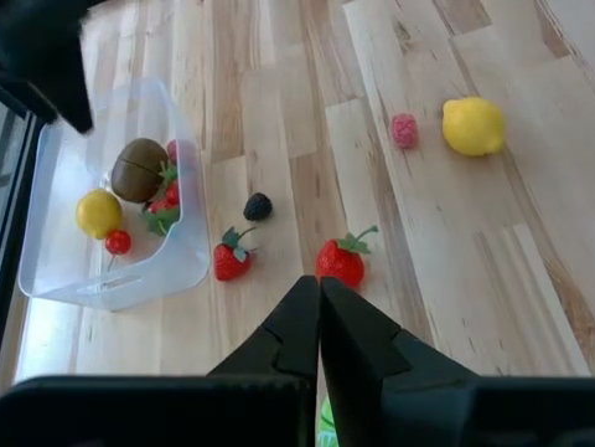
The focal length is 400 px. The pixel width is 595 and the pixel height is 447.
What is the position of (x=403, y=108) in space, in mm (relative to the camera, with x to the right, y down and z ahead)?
(96, -105, 369)

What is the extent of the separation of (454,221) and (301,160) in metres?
0.145

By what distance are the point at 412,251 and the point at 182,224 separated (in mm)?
180

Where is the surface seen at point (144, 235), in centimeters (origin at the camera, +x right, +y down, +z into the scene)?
(-15.0, 1.2, 38.8)

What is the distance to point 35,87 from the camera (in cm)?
24.9

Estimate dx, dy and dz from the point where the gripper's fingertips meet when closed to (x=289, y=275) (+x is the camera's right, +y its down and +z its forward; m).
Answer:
(-0.014, 0.022, 0.221)

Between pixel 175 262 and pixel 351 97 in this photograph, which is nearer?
pixel 175 262

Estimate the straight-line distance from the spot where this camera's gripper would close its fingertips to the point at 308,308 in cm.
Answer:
2.8

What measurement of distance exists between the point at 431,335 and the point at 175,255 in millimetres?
201

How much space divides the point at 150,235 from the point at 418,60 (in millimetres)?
309

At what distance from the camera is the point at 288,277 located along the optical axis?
32.9 centimetres

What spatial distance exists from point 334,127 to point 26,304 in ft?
1.153

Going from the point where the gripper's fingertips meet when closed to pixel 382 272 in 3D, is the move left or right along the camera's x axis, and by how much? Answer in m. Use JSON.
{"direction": "right", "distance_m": 0.057}

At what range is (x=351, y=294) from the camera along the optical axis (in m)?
0.092

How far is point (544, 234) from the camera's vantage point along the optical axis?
11.39 inches

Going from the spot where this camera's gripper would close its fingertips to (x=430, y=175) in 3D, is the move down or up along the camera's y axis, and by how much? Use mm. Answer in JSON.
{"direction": "up", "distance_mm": 59}

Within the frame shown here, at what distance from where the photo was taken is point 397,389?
0.180 ft

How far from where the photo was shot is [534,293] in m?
0.274

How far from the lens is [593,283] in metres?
0.268

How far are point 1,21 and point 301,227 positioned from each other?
0.239 m

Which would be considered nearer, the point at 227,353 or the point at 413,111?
the point at 227,353

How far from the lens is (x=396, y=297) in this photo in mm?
299

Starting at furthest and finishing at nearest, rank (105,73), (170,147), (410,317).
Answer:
(105,73), (170,147), (410,317)

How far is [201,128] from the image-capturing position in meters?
0.430

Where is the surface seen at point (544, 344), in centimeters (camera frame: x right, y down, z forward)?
(16.0, 7.8, 26.0)

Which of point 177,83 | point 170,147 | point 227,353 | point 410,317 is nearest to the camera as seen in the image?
point 410,317

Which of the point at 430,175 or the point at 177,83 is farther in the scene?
the point at 177,83
